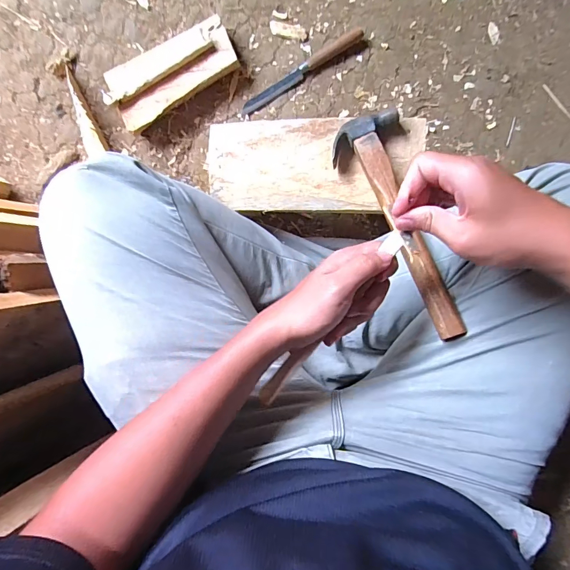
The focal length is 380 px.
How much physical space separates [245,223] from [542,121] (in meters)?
0.496

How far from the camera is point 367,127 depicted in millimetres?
452

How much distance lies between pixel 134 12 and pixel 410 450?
2.373ft

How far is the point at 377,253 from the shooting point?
1.121 feet

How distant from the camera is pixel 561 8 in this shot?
0.591 m

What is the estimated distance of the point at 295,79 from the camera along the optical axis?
59.6 cm

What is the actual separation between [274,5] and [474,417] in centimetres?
63.6

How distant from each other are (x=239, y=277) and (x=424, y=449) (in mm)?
278

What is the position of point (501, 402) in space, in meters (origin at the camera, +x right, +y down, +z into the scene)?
(0.214, 0.116, 0.378)

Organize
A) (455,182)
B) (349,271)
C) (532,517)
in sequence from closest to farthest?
(455,182) < (349,271) < (532,517)

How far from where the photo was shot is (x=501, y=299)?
38.4 cm

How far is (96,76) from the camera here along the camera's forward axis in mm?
614

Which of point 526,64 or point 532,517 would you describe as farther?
point 526,64

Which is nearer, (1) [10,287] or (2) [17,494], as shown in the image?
(2) [17,494]

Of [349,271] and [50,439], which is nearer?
[349,271]

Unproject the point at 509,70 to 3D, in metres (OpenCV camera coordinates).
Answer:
(0.346, -0.330, 0.590)

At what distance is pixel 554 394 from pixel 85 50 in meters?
0.786

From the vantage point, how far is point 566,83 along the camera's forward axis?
595 mm

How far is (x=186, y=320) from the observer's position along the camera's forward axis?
403 millimetres

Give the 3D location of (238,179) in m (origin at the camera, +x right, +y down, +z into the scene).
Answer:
(-0.061, -0.137, 0.499)

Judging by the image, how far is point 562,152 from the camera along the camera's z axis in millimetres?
601

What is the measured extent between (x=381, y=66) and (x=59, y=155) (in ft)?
1.751

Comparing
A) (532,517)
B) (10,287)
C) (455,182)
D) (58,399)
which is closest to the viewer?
(455,182)
